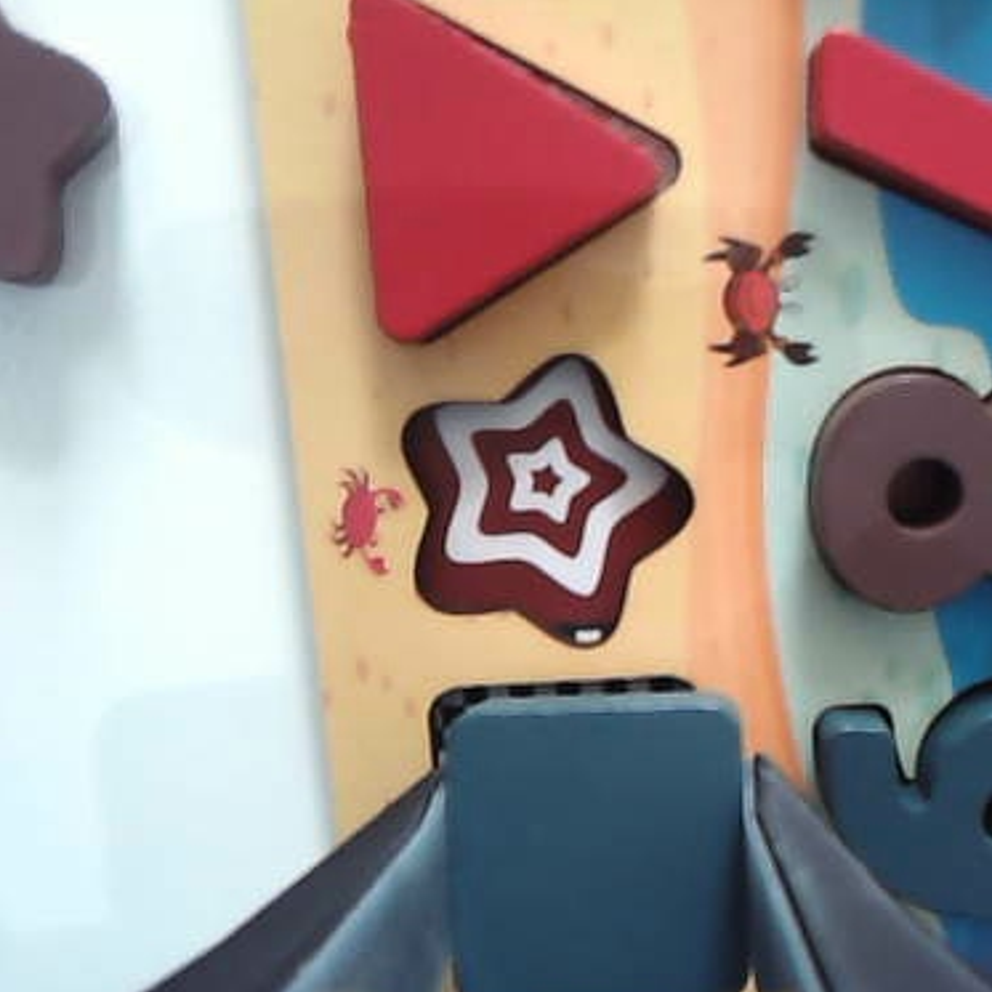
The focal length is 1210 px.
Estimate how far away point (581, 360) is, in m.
0.15
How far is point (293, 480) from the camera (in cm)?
14.8
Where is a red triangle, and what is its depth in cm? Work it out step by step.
Position in the image: (498, 166)
Endpoints: (383, 328), (525, 64)
Apparent size = sqrt((525 - 383)**2 + (328 - 64)**2) = 300 px
Actual size ~ 3.3 cm
Distance = focal length * actual size / apparent size = 1210 * 3.3 / 300 = 13.3 cm
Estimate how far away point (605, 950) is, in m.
0.11
